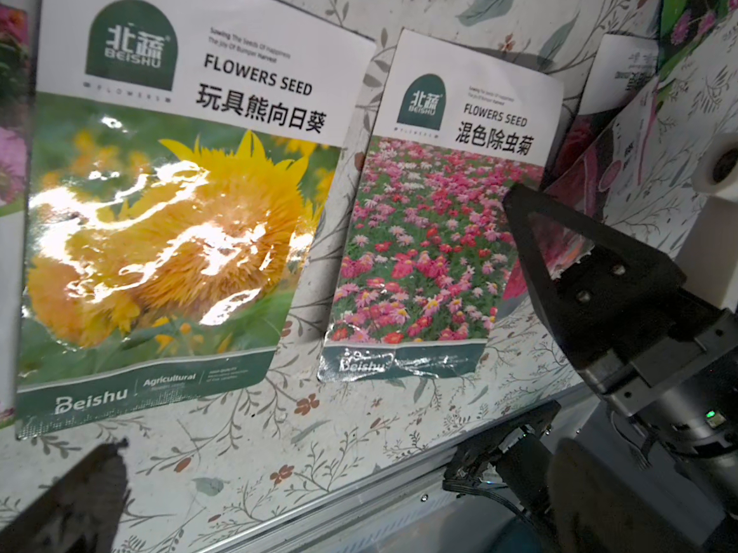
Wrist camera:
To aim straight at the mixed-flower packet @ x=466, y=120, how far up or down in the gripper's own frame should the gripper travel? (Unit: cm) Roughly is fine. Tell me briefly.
About 3 centimetres up.
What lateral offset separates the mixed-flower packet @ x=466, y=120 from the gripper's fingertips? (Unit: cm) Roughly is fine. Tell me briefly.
Around 7 centimetres right.
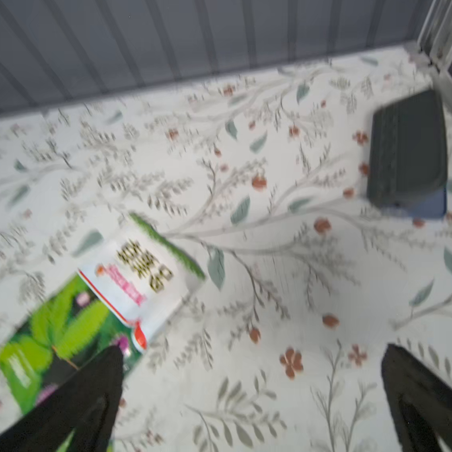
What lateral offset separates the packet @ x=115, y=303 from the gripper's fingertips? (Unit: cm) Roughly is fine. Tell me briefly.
Around 12 centimetres left.
